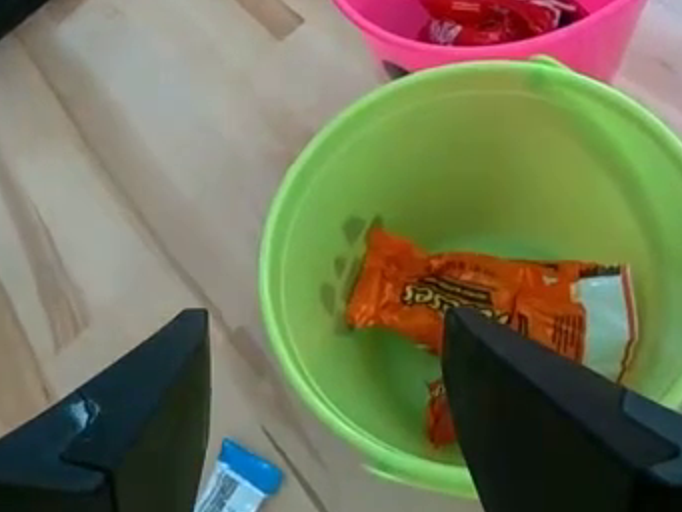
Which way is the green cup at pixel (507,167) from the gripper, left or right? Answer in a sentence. To reach the green cup at pixel (507,167), the hand has to go right.
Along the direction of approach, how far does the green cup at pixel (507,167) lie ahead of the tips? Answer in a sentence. The approach depth from the fingertips to the green cup at pixel (507,167) is about 17.3 cm.
